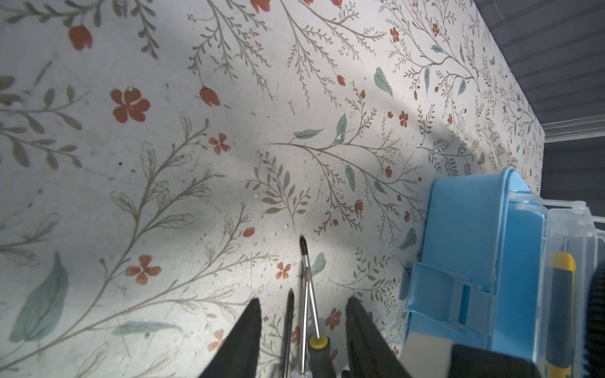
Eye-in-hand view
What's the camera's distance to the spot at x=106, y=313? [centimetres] Its depth is about 10.4 cm.
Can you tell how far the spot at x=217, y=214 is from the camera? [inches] Looks like 5.2 in.
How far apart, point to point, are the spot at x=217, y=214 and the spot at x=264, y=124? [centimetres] I'd say 6.4 cm.
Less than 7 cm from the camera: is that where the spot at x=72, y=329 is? nope
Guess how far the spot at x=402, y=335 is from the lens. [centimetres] Approximately 23.5 cm.
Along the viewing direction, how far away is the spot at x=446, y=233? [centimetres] It's roughly 23.3 cm from the lens.
